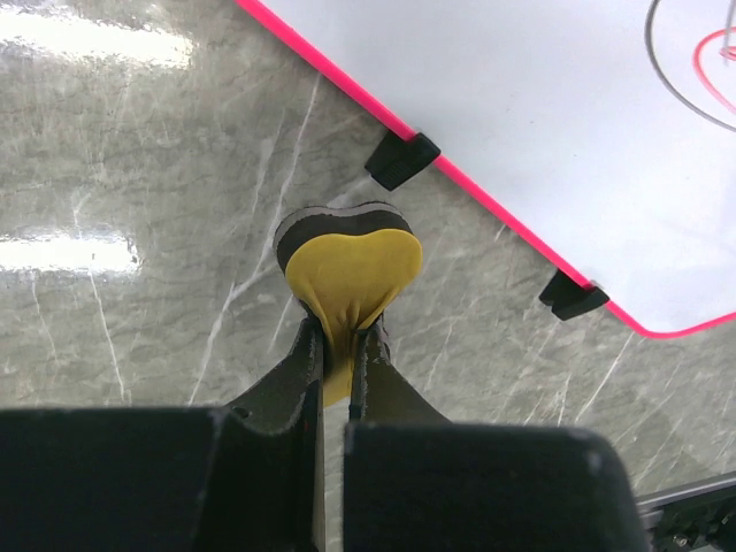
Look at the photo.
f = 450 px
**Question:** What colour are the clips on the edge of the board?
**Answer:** Black

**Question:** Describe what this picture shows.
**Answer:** A dark two-fingered gripper pinches a yellow and black object with a pale felt-like edge above a grey marbled surface, next to a white board with a pink rim and black clips.

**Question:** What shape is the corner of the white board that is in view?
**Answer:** The corner is rounded.

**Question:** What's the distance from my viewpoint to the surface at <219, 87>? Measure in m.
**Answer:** about 0.186 m

